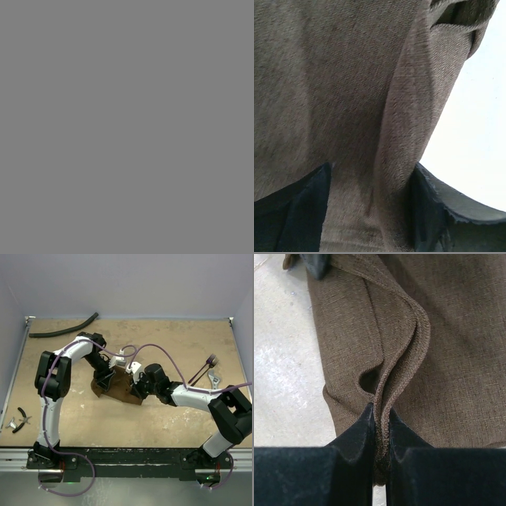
- Where along the depth axis is the napkin seen at (470, 348), counting from the camera (inches)?
= 6.9
- Depth reading at the point at (256, 274) (inches)?
= 8.2
- What distance is the point at (343, 290) from the camera at (inches)?
= 7.2
- How long would a straight line from the point at (343, 290) to the napkin seen at (470, 348) be (inches)?
= 4.3
- Depth estimate for the point at (401, 382), please. Use inches.
= 5.4
- What's the depth of the point at (259, 488) in this frame (inches)?
= 1.2
- Estimate how far the point at (331, 314) lies from the point at (256, 274) in the physical scene. Use inches.
= 3.5
